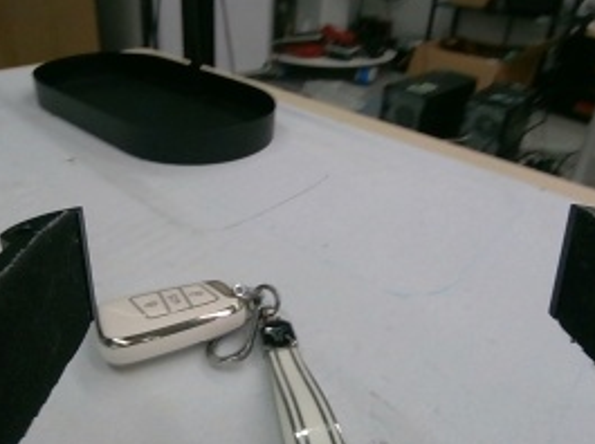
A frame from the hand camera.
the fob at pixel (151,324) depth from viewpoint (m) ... 0.216
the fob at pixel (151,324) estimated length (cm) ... 6.8
